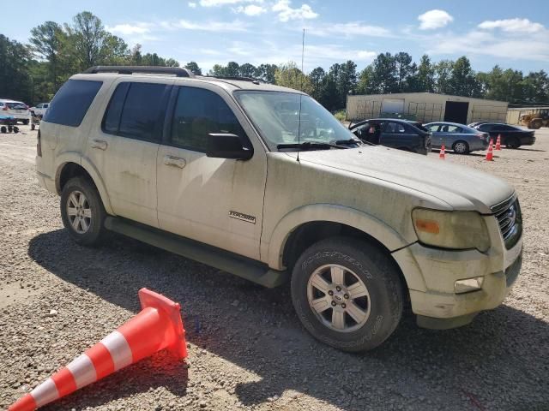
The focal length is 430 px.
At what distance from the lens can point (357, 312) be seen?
3092 mm

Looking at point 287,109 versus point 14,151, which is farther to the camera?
point 14,151

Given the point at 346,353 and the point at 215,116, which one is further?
the point at 215,116

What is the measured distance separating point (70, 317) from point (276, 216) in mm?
1884

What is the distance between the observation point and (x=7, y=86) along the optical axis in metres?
74.1

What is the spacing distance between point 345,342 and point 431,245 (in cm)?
97

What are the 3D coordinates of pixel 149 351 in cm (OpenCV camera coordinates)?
(-85, 99, 293)

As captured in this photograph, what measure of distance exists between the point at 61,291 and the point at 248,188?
2.04 m

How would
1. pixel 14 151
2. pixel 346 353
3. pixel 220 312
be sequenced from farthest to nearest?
pixel 14 151
pixel 220 312
pixel 346 353

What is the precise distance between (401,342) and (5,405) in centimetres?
274

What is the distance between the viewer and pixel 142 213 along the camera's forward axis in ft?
14.2

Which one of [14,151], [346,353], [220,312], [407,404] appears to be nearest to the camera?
[407,404]

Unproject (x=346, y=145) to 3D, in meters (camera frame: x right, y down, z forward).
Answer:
(0.67, -0.56, 4.04)

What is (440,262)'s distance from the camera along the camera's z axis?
272cm

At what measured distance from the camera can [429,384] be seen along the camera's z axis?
9.56 ft

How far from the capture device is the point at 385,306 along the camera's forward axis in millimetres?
2930

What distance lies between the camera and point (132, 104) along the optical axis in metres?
4.47

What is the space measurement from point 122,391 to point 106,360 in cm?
22

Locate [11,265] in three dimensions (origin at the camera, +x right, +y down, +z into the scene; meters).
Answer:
(-2.78, 0.63, 4.57)

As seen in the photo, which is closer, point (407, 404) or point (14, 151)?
point (407, 404)

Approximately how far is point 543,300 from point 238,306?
295 centimetres

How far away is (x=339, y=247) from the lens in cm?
309

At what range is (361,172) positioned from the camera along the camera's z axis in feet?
10.2
